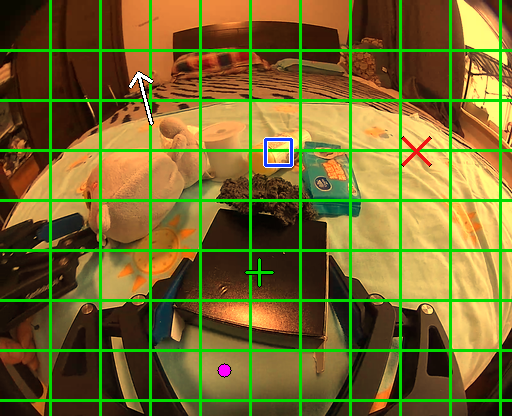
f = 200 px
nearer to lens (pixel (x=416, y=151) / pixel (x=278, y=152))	pixel (x=278, y=152)
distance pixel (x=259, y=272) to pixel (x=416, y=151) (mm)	308
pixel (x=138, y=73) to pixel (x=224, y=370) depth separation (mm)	1230
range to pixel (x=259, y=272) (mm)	88
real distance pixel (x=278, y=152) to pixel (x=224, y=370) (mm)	169
